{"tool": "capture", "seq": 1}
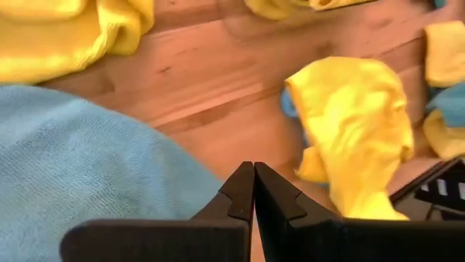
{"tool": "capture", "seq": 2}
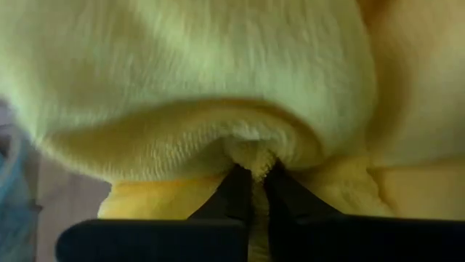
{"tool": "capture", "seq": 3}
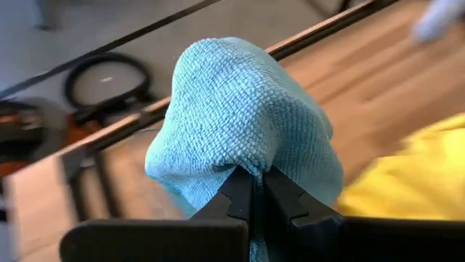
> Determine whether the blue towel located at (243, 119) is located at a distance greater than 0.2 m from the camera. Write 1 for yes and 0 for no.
0
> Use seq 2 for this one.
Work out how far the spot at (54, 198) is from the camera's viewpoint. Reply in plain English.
0.190 m, roughly.
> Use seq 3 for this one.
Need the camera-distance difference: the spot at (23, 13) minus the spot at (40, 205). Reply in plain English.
1.588 m farther.
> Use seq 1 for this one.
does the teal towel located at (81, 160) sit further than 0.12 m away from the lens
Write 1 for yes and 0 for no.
1
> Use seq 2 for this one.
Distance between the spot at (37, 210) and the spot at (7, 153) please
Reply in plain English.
They're about 0.053 m apart.
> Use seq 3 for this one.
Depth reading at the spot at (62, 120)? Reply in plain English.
1.003 m or so.
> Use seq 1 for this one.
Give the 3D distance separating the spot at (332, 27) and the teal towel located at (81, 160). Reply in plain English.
It comes to 0.330 m.
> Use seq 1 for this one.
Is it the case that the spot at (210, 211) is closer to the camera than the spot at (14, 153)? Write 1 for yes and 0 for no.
1
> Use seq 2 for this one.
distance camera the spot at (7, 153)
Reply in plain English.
0.176 m from the camera.
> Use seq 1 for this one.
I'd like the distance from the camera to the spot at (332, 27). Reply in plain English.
Looks like 0.317 m.
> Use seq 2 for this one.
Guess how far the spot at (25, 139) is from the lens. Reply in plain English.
About 0.176 m from the camera.
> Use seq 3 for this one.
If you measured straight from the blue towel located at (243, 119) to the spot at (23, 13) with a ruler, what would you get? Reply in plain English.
Just about 2.845 m.
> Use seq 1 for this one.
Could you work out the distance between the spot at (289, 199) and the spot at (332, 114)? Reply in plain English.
Somewhere around 0.217 m.
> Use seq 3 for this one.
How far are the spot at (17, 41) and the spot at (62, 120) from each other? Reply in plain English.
It comes to 1.535 m.
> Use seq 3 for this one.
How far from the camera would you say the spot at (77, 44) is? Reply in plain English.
It's about 1.832 m away.
